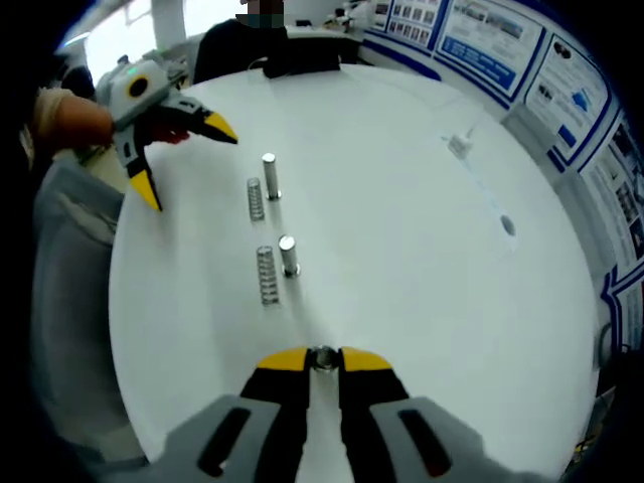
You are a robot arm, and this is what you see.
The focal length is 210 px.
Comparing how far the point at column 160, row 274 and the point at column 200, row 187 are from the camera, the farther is the point at column 200, row 187.
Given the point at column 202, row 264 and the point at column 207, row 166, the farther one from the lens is the point at column 207, row 166.
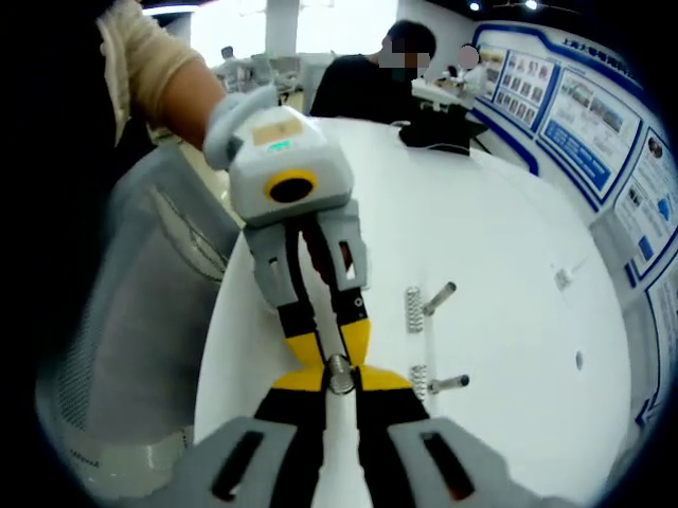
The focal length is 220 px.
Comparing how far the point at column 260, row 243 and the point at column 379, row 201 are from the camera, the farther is the point at column 379, row 201.
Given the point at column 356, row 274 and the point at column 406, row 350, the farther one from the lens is the point at column 406, row 350.
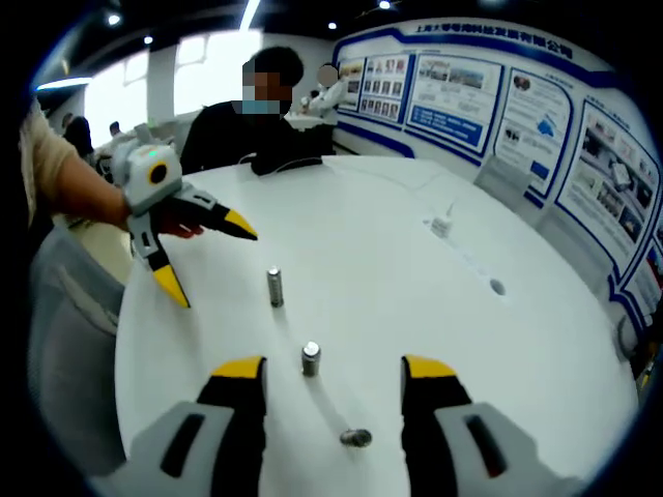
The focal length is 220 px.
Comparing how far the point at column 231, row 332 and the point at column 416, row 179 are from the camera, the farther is the point at column 416, row 179.
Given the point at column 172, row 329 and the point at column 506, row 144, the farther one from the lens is the point at column 506, row 144.
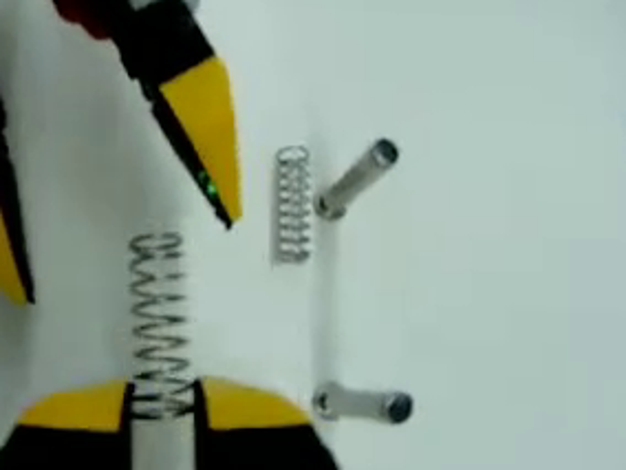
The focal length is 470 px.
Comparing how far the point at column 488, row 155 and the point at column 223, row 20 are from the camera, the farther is the point at column 488, row 155.
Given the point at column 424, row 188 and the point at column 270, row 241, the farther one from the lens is the point at column 424, row 188.
